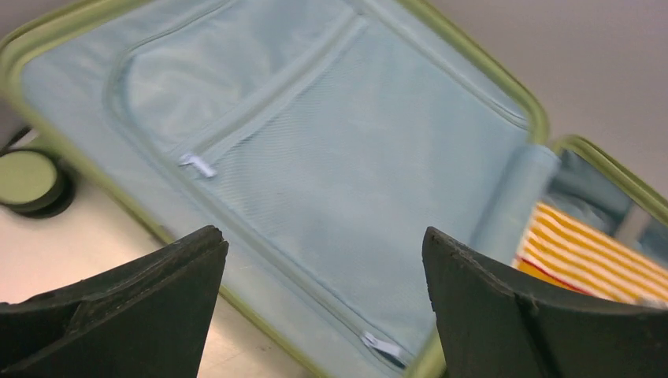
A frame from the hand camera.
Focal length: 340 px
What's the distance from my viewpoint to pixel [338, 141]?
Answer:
roughly 36.1 centimetres
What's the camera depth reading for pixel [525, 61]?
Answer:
roughly 48.6 centimetres
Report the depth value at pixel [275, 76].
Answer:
roughly 36.5 centimetres
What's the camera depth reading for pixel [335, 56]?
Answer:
roughly 40.5 centimetres
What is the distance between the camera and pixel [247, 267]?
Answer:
roughly 26.1 centimetres
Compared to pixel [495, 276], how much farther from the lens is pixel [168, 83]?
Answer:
roughly 22.4 centimetres
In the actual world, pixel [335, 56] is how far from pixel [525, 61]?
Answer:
roughly 28.6 centimetres
